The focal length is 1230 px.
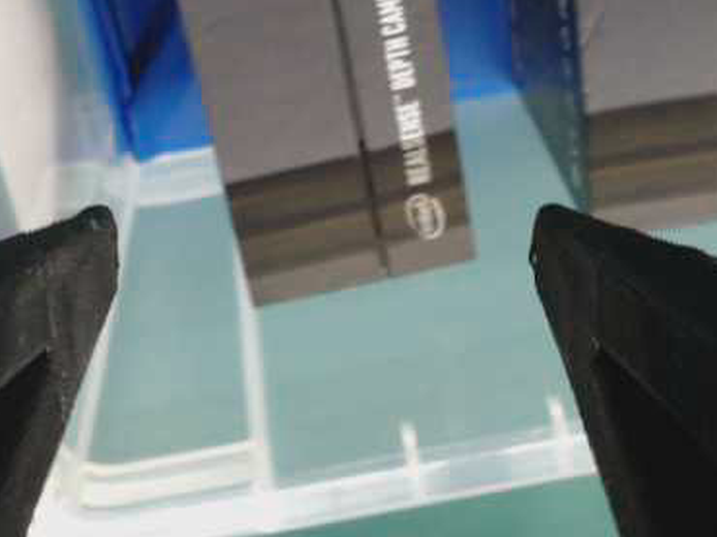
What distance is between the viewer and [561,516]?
0.47m

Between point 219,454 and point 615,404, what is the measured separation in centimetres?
13.0

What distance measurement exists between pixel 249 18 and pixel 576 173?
0.09 metres

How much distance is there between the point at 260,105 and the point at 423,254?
51 mm

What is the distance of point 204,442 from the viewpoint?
0.26m

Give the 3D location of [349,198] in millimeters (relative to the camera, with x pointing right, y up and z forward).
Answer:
(-2, 15, 267)

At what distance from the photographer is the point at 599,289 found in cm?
13.5

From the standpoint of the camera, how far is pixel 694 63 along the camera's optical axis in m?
0.27

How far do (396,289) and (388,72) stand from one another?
0.06 m

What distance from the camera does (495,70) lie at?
34.9 centimetres

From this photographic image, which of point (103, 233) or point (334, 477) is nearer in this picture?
point (103, 233)

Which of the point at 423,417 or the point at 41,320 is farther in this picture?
the point at 423,417

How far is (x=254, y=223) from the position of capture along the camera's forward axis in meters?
0.27

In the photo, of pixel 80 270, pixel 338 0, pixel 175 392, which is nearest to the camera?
pixel 80 270

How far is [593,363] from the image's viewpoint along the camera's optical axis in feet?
0.47

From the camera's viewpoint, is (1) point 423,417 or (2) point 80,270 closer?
(2) point 80,270

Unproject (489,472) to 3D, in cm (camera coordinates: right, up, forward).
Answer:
(2.6, -4.0, 24.9)

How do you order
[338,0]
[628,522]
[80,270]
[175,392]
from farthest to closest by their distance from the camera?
[175,392], [338,0], [80,270], [628,522]

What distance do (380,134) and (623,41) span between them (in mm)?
54

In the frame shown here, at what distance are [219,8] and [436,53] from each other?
0.150ft

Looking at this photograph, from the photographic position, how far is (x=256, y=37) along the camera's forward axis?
0.25m

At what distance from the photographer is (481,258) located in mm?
302

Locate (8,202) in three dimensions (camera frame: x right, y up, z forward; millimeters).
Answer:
(-67, 13, 234)
